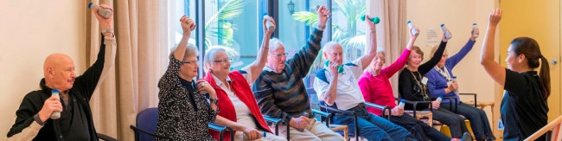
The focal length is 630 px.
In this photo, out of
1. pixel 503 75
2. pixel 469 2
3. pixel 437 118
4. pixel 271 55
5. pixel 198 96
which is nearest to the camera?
pixel 503 75

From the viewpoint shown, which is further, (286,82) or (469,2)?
(469,2)

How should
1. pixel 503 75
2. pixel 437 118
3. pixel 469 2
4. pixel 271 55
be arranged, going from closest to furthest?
pixel 503 75 < pixel 271 55 < pixel 437 118 < pixel 469 2

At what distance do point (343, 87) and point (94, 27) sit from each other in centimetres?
214

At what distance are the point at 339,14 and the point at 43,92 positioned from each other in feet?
12.7

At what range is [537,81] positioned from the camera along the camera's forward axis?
320 centimetres

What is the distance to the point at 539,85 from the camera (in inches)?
126

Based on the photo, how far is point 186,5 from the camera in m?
5.04

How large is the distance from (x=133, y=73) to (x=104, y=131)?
40 centimetres

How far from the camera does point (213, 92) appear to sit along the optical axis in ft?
11.9

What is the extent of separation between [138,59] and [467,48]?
3.72 m

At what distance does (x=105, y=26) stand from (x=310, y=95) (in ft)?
10.3

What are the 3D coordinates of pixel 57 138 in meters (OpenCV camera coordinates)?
(-1.00, 0.31, 2.83)

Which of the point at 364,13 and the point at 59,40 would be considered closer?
the point at 59,40

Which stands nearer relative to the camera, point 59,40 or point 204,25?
point 59,40

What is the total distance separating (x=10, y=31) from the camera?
286 centimetres

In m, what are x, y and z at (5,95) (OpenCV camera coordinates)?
(-1.25, 0.11, 2.86)

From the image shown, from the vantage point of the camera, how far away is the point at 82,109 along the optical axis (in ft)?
9.99

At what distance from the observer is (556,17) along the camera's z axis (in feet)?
23.2

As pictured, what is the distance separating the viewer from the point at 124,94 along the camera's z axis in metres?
3.72

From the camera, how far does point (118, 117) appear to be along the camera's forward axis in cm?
379

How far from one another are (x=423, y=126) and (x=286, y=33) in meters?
1.84

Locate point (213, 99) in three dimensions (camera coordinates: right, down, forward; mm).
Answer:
(-389, 166, 3664)
